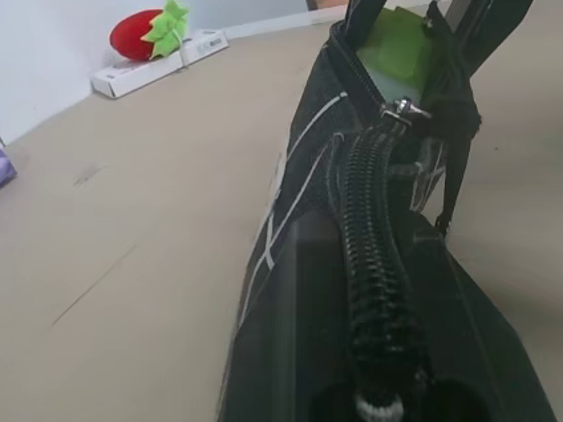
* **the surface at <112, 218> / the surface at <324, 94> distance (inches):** 11.0
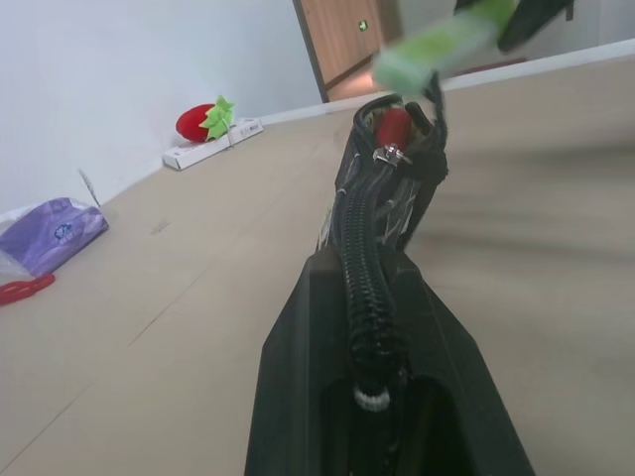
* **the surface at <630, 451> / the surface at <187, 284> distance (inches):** 11.6
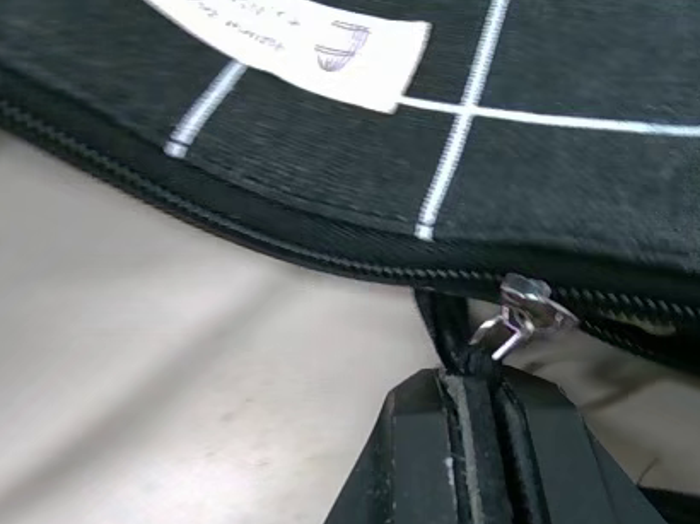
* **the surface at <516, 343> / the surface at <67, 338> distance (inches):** 3.1
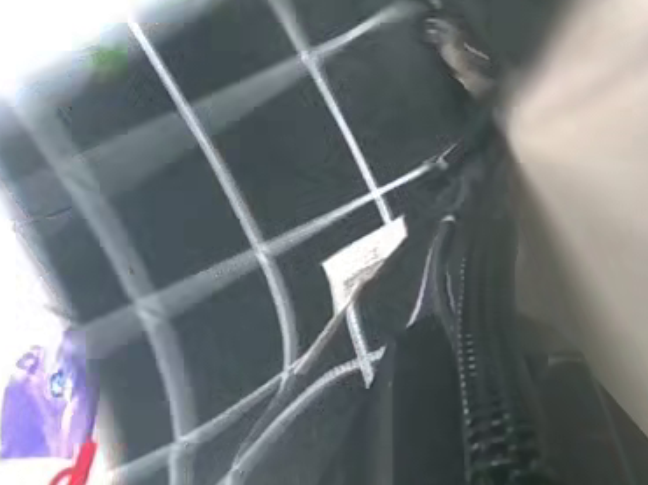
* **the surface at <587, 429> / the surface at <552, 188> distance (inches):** 3.4
